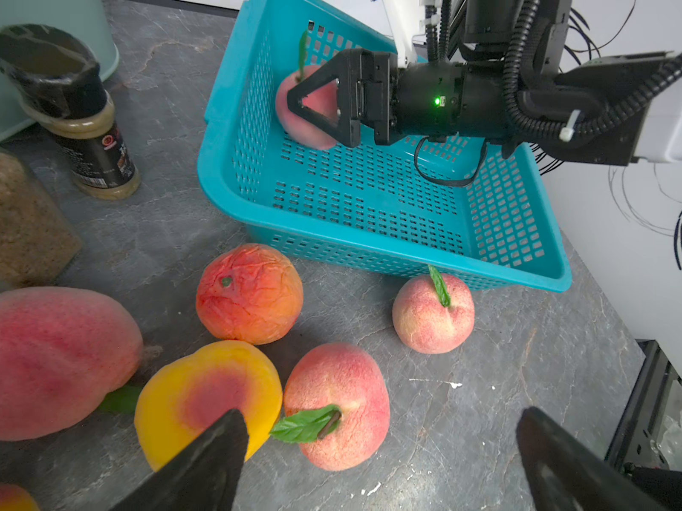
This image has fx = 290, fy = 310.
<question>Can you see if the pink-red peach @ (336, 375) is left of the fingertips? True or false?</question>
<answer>true</answer>
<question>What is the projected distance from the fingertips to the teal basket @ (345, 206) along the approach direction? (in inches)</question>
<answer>around 10.4 inches</answer>
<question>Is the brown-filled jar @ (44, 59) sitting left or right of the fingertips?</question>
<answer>left</answer>
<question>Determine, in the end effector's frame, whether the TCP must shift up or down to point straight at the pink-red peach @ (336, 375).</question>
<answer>down</answer>
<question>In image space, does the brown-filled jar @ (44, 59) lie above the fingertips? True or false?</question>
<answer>true</answer>
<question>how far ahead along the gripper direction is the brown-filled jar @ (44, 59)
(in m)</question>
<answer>around 0.116 meters</answer>
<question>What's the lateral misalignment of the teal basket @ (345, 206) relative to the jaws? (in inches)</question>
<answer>1.6 inches to the left</answer>
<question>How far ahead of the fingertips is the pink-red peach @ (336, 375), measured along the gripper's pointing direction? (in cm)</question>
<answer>around 7.6 centimeters</answer>
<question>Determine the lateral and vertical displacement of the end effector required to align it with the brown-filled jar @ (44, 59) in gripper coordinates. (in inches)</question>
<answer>7.0 inches to the left / 4.3 inches up</answer>
